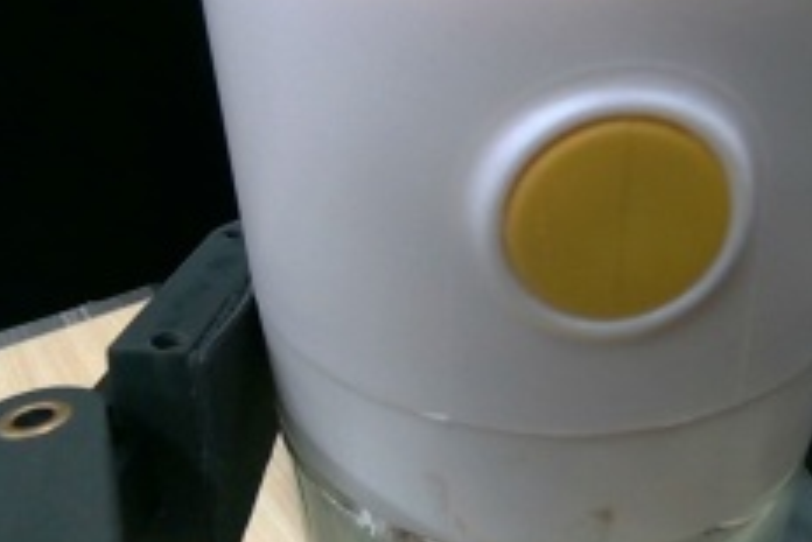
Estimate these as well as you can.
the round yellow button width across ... 1.5 cm.
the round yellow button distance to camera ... 4.9 cm.
